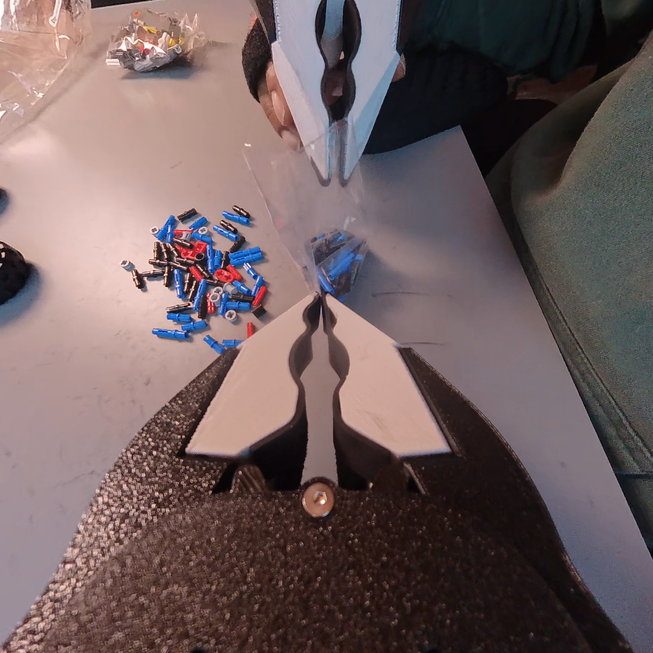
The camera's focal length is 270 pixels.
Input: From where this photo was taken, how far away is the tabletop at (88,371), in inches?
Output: 7 in
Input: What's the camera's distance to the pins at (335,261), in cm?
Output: 16 cm
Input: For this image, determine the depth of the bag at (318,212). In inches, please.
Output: 5 in
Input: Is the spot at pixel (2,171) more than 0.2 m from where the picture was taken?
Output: yes
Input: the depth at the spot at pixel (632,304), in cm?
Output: 14 cm
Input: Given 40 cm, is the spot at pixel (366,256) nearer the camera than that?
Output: yes
